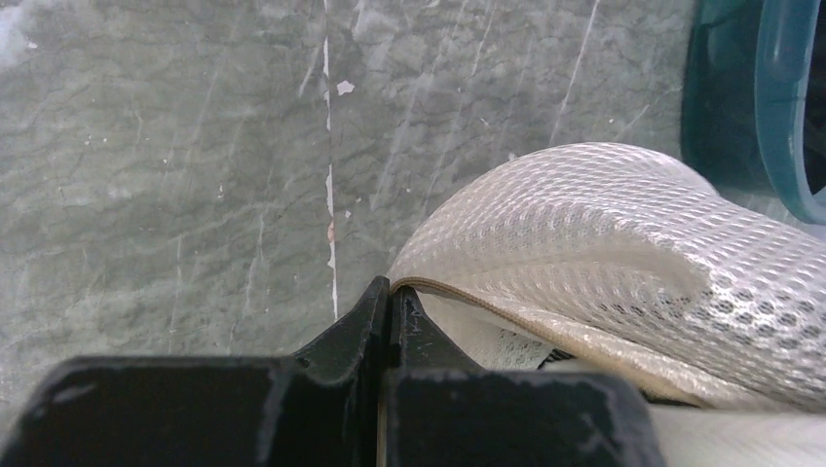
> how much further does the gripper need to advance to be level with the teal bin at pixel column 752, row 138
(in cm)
16.2
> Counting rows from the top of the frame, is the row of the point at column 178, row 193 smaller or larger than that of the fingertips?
smaller
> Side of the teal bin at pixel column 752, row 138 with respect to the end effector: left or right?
right
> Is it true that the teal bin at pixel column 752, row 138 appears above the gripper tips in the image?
yes
